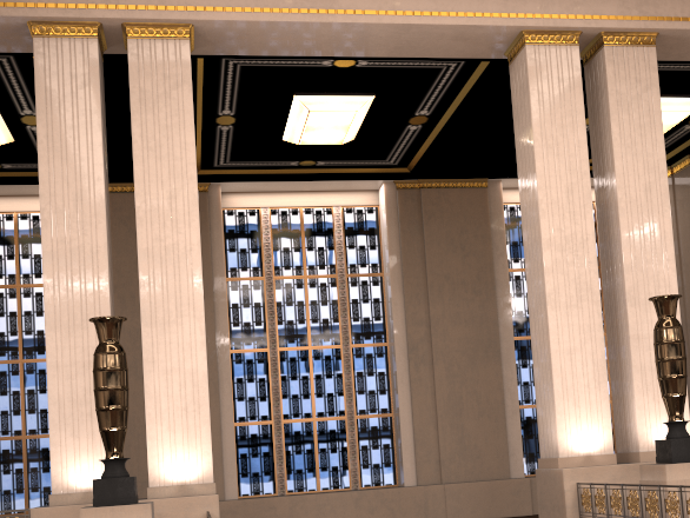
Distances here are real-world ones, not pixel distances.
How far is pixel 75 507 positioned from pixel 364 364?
909 cm

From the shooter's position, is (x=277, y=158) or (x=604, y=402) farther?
(x=277, y=158)

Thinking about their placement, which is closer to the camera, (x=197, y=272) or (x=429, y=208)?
(x=197, y=272)

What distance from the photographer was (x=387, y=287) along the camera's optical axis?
63.8ft

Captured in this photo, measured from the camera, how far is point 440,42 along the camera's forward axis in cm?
1330

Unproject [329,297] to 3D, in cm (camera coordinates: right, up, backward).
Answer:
(-29, -73, -1958)

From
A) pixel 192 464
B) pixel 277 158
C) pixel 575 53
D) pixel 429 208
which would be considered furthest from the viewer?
pixel 429 208

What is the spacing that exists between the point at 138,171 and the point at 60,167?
84cm

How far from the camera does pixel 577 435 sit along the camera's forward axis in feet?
39.9

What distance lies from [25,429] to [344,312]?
19.8ft

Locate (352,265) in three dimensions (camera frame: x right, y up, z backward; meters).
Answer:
(0.15, -0.14, -19.76)

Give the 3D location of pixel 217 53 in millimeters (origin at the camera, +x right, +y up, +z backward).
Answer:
(-1563, 2511, -13300)

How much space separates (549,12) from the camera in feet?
42.6

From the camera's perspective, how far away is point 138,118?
1216 centimetres

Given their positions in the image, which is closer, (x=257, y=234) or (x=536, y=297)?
(x=536, y=297)

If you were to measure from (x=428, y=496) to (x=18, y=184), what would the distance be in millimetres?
8929

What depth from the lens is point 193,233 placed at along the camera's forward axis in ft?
39.3

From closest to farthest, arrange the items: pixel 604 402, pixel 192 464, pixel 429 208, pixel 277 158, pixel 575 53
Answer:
1. pixel 192 464
2. pixel 604 402
3. pixel 575 53
4. pixel 277 158
5. pixel 429 208

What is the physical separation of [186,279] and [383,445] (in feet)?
27.4

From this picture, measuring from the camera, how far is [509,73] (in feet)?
47.4

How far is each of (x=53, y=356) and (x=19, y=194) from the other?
8323mm

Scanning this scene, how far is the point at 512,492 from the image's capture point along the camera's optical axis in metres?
18.3

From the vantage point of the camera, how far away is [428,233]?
764 inches
